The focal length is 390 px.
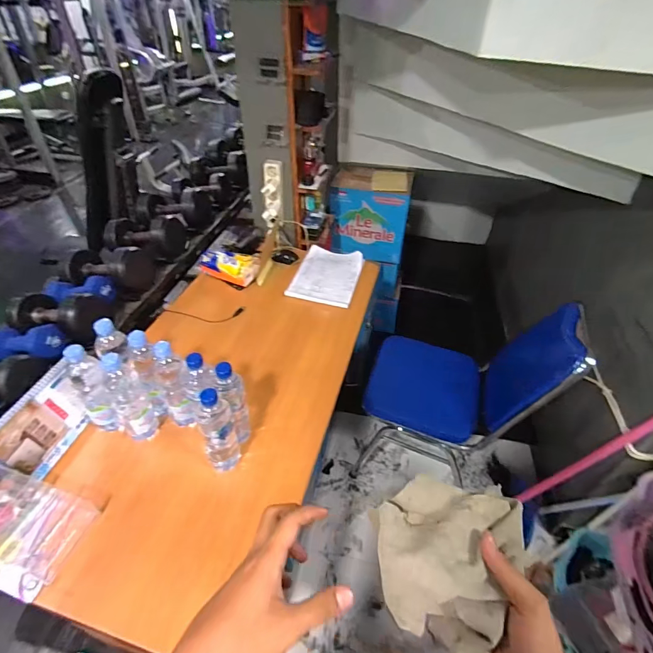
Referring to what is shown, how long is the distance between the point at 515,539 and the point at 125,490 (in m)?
0.781

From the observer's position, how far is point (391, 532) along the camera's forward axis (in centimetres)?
36.8

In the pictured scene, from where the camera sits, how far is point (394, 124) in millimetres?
1782

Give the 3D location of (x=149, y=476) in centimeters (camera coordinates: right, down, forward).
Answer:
(-38.6, 32.5, 86.6)

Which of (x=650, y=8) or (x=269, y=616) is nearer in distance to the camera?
(x=269, y=616)

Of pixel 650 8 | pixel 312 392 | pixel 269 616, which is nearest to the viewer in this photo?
pixel 269 616

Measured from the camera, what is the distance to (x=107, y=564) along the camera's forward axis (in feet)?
2.414

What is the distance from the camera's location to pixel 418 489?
406 mm

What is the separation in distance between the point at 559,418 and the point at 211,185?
1.813 metres

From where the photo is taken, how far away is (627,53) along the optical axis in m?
0.711

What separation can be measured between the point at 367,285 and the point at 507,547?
110.8 cm

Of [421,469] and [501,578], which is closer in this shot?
[501,578]

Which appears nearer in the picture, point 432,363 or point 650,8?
point 650,8

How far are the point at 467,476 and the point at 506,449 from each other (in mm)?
227

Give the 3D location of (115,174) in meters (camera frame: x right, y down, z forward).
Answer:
(-1.055, -0.764, 1.928)

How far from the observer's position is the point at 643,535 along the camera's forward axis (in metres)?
0.674

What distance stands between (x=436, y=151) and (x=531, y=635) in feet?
5.909

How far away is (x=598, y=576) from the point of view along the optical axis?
3.341 feet

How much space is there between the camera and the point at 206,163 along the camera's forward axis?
197.0 centimetres

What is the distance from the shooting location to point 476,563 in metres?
0.350

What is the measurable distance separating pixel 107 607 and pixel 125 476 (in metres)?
0.242

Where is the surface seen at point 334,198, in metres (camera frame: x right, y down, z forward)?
(0.039, -0.655, 1.963)

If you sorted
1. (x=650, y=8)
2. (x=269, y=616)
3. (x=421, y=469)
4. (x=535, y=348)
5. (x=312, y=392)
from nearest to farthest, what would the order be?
(x=269, y=616), (x=650, y=8), (x=312, y=392), (x=535, y=348), (x=421, y=469)
